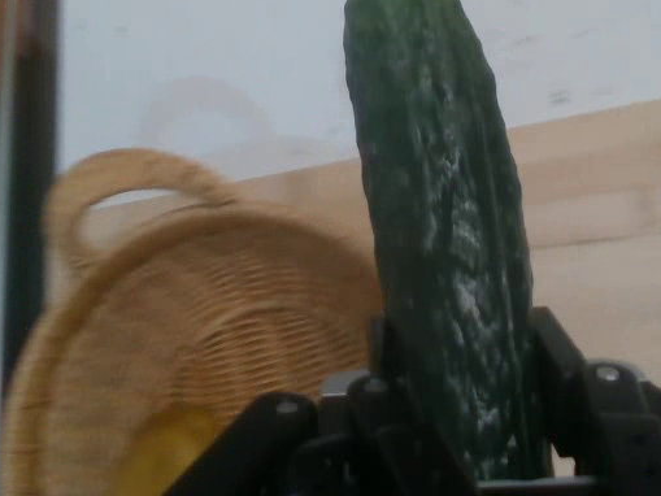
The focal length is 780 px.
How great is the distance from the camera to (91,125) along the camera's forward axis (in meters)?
0.557

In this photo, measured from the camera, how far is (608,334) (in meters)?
0.375

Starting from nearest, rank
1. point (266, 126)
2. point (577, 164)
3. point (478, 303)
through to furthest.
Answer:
point (478, 303) < point (577, 164) < point (266, 126)

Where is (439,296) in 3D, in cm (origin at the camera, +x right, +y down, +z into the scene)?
(2.2, 1.0, 15.7)

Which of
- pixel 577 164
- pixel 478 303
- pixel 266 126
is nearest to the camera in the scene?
pixel 478 303

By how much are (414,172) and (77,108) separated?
45.9 centimetres

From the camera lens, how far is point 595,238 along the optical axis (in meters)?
0.386

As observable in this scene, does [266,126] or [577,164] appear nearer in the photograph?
[577,164]

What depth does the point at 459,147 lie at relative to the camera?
0.163 m

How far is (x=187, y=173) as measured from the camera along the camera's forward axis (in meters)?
0.378

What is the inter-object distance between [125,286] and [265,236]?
0.297ft

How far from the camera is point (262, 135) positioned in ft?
1.645

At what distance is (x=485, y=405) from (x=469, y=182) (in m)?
0.045

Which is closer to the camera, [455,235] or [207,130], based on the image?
[455,235]

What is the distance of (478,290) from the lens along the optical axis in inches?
6.19

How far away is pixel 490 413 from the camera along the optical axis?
5.99 inches

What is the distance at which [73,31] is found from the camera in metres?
0.583

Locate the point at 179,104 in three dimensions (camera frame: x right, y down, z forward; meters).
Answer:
(-0.103, -0.098, 0.532)

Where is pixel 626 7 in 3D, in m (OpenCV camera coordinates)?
(0.159, -0.130, 0.425)

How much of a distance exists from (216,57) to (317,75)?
7.9 cm

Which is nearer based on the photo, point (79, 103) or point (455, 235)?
point (455, 235)

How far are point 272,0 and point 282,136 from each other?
0.099 m

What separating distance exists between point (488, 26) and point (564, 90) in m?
0.062
